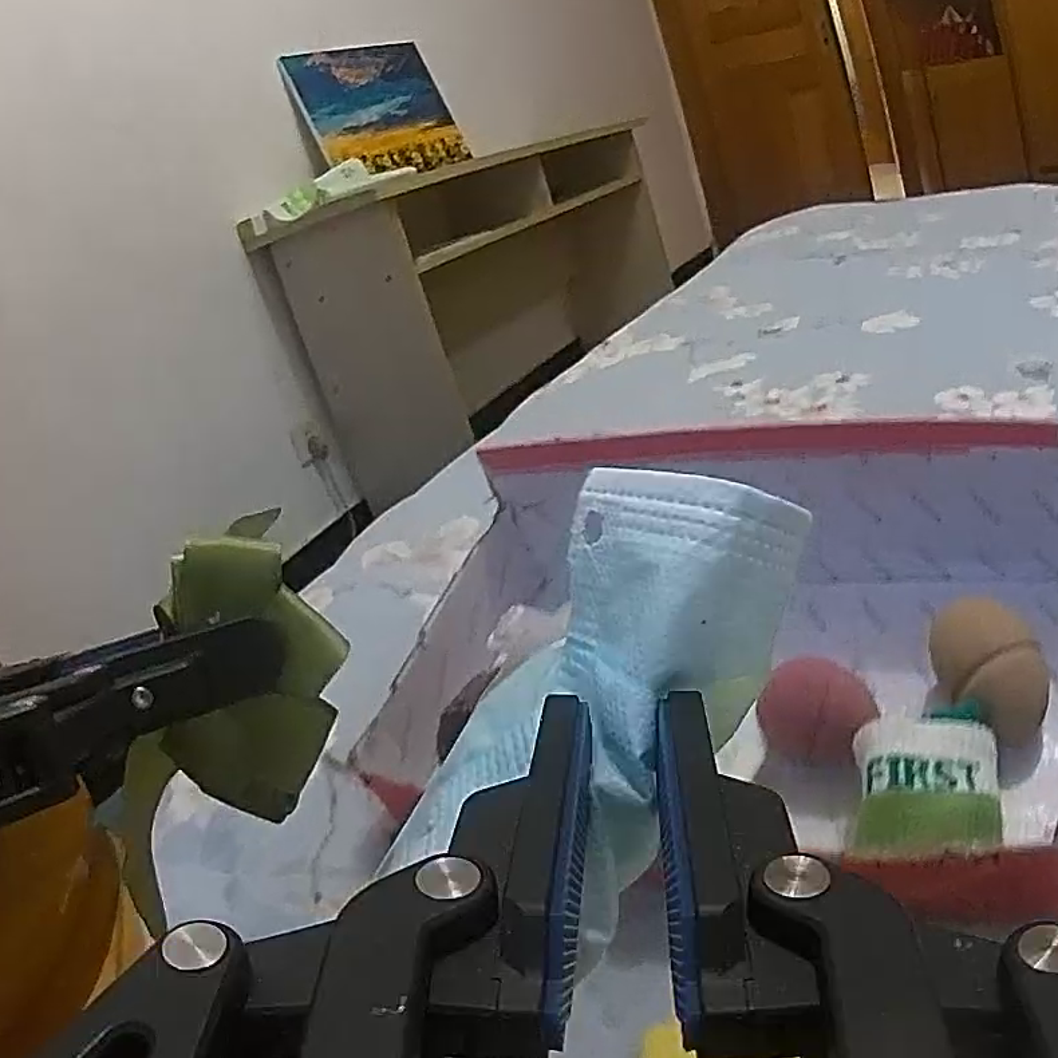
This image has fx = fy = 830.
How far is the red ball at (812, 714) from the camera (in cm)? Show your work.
Actual size ≈ 4.0 cm
Edges: (787, 759), (841, 664)
Apparent size = √((841 − 787)² + (759 − 664)²) = 109 px
Distance from the camera = focal length × actual size / apparent size = 830 × 4.0 / 109 = 30.5 cm
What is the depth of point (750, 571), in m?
0.13
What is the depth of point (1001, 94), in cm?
243.0
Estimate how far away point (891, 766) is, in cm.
24.2
